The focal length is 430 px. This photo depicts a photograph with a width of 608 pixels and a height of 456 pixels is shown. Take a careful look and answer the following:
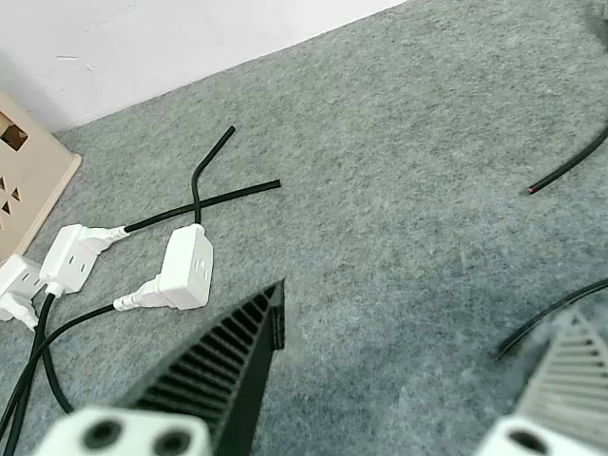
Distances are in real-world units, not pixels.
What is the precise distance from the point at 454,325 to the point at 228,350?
130 millimetres

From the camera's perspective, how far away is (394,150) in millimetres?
280

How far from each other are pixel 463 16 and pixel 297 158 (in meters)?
0.18

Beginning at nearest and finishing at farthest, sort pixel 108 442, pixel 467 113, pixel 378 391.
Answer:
1. pixel 108 442
2. pixel 378 391
3. pixel 467 113

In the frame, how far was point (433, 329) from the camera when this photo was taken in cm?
20.0

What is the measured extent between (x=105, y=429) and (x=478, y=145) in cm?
24.3

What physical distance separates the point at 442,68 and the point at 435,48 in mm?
28

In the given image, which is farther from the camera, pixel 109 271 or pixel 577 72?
pixel 109 271

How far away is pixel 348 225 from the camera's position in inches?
10.14

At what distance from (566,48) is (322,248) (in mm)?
203

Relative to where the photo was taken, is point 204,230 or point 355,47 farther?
point 355,47

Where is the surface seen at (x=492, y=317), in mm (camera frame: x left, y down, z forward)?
(-85, 40, 193)

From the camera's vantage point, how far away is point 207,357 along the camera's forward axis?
0.321 feet

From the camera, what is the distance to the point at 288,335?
0.23 metres

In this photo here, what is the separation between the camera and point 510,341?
18.3 centimetres

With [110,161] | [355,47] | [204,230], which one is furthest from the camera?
[110,161]

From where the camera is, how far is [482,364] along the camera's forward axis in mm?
183

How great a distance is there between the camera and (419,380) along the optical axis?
0.19 m

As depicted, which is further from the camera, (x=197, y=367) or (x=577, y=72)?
(x=577, y=72)

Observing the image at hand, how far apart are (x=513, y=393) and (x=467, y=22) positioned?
28.0 centimetres

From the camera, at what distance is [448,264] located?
0.22 m

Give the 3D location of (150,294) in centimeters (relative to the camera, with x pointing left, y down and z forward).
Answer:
(9.2, 4.0, 25.9)

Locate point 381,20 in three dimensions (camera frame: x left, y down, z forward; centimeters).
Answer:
(-7.0, -18.7, 38.7)
